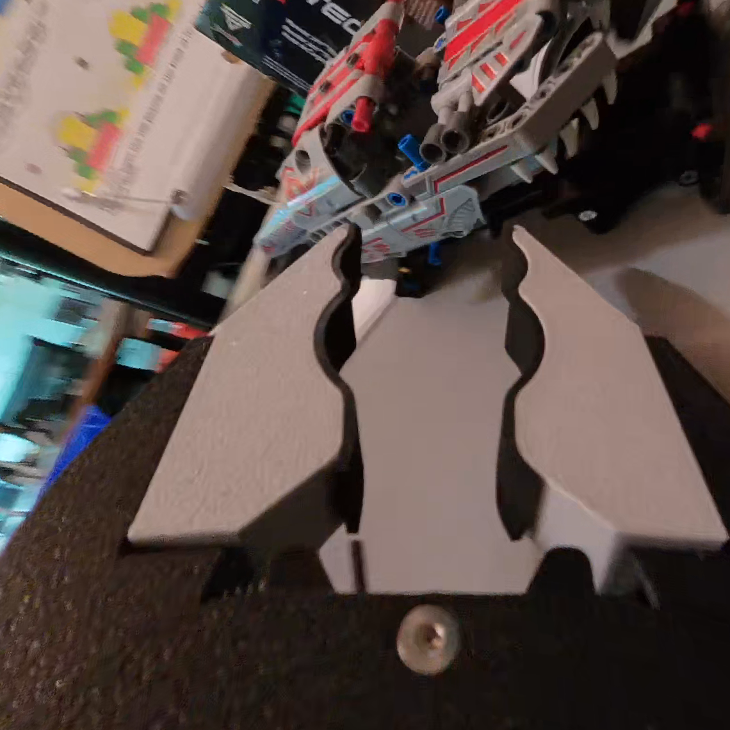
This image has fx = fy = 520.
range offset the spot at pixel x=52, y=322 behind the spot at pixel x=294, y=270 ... 459.0 centimetres
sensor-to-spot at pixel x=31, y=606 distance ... 6.6 centimetres
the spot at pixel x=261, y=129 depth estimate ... 59.6 centimetres
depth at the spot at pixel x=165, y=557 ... 6.9 centimetres
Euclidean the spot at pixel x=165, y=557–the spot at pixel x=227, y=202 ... 174.8 centimetres
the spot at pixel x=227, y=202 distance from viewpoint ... 167.2 centimetres
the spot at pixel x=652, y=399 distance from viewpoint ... 7.8 centimetres
